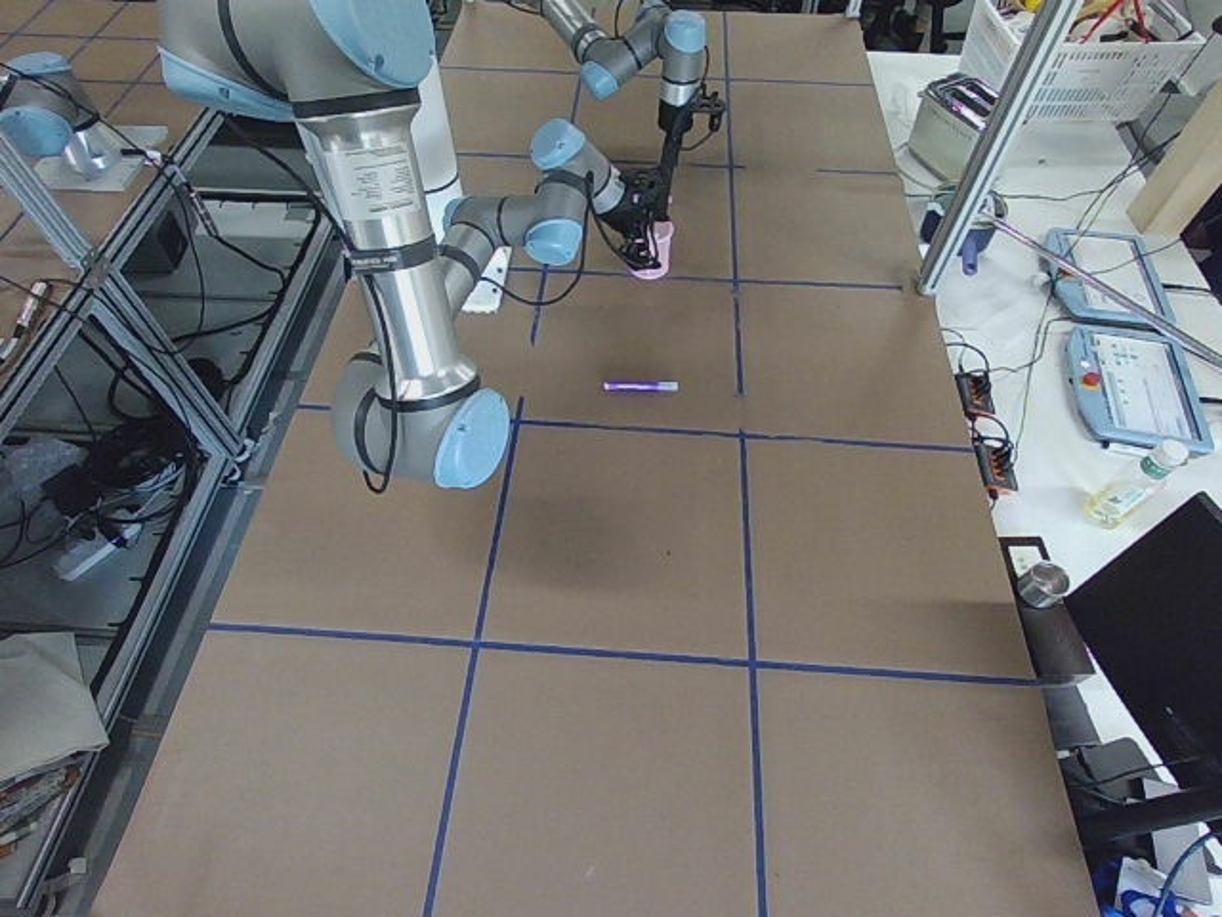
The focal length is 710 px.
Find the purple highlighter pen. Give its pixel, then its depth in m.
(613, 384), 1.290 m
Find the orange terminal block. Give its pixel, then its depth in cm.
(993, 457), 128.9 cm
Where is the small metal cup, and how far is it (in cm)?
(1043, 585), 108.5 cm
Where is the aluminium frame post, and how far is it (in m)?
(1056, 29), 1.013 m
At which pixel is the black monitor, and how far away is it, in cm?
(1154, 614), 85.3 cm
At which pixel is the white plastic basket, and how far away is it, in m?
(1112, 58), 1.840 m
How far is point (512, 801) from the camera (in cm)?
90.7
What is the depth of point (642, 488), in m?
1.177
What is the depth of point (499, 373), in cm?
131.5
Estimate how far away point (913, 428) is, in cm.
124.8
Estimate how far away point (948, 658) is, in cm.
101.1
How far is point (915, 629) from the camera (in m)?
1.037
